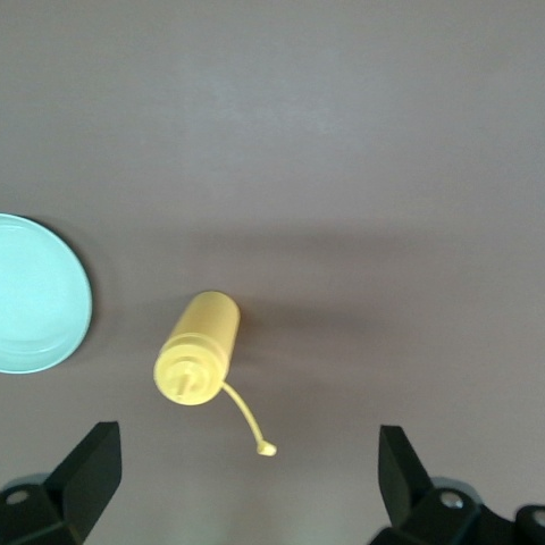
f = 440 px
How far ahead along the tool axis is the bottle at (198,346) from the TCP? I need it in cm. Answer in JSON. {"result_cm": 22.5}
Say whether the arm needs to shift left or right to align with the bottle at (198,346). Answer in JSON. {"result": "left"}
